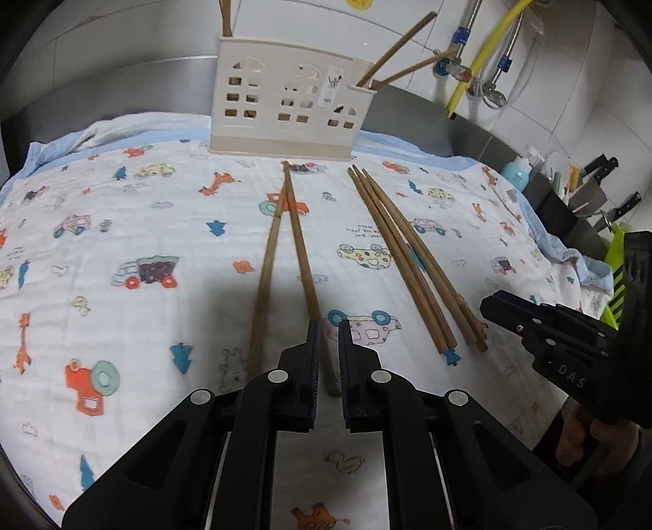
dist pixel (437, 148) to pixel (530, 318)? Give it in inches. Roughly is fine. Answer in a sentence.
I'd say 19 inches.

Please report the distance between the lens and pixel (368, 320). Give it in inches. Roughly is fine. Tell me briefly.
7 inches from the camera.

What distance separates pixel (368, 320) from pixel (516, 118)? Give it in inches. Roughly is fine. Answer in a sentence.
That's roughly 27 inches.

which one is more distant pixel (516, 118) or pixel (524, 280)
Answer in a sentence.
That would be pixel (516, 118).

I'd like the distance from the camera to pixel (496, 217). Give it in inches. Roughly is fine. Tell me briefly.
Estimated at 15 inches.

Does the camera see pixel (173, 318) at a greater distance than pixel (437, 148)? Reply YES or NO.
NO

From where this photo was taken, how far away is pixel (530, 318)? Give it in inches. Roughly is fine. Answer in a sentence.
The camera is 5 inches from pixel (530, 318).

